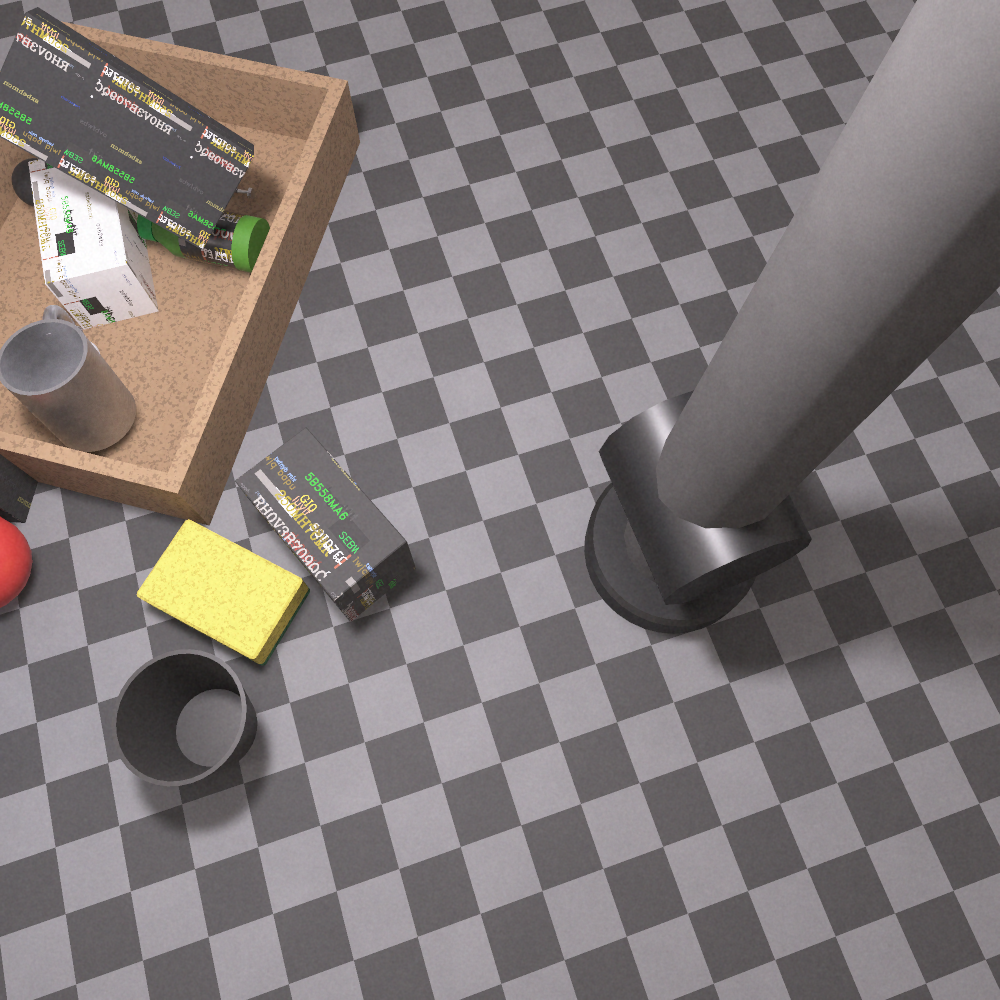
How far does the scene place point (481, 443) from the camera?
2.418 ft

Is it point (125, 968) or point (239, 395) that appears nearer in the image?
point (125, 968)

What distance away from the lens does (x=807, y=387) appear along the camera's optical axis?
1.228ft

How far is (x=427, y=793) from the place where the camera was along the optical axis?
2.107 ft

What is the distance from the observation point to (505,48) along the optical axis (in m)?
0.884

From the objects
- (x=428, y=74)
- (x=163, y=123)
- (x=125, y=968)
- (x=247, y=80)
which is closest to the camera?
(x=125, y=968)

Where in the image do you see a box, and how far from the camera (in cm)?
[328, 523], 63.5 cm

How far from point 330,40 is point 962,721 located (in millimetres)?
846

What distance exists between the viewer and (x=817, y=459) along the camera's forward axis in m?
0.441

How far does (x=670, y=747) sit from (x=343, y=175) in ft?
1.910

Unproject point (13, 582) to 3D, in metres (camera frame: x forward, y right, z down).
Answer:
(0.655, -0.362, 0.061)

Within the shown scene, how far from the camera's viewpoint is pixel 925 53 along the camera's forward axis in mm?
250

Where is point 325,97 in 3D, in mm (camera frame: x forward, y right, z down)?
(767, -152, -351)

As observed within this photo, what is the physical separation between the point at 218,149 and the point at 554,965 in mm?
649

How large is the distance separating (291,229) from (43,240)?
200mm

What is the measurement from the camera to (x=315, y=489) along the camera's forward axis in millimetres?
644

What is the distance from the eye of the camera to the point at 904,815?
0.637 meters

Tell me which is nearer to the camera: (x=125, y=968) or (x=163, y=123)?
(x=125, y=968)
